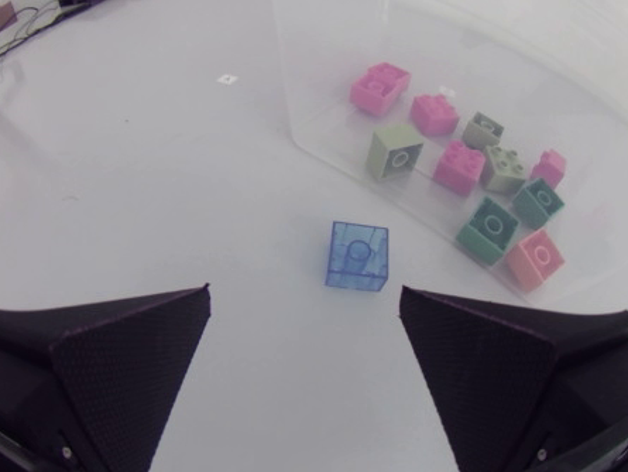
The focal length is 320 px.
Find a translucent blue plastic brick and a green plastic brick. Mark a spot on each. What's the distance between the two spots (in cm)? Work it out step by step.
Translucent blue plastic brick: pixel (357, 255), depth ≈ 16.7 cm
Green plastic brick: pixel (486, 233), depth ≈ 17.1 cm
Difference in the image plane ≈ 8.1 cm
Depth difference = 17.1 - 16.7 = 0.4 cm
Straight-line distance = √(difference in the image plane² + depth difference²) = √(8.1² + 0.4²) = 8.1 cm
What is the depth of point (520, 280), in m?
0.17
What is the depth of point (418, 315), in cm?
9.2
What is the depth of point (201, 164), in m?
0.23
